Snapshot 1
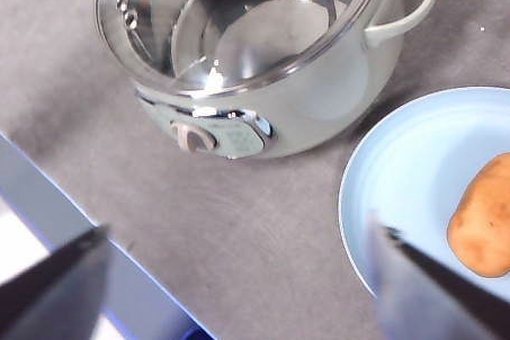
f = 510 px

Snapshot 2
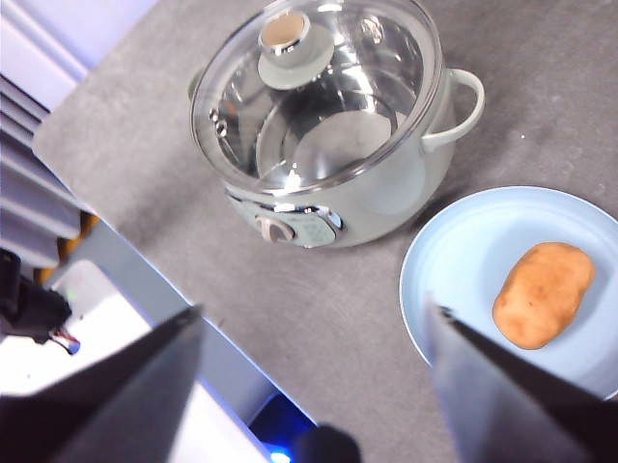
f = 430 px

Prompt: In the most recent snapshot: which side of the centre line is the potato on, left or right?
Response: Right.

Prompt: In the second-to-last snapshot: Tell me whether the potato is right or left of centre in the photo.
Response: Right.

